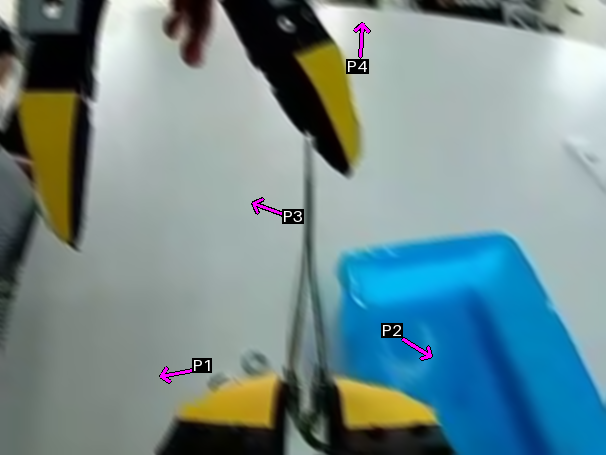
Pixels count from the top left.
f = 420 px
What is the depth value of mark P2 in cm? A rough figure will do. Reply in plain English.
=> Looks like 25 centimeters.
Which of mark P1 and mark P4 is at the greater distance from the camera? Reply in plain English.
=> My answer is mark P4.
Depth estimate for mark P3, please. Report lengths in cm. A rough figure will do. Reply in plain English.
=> Estimated at 33 centimeters.
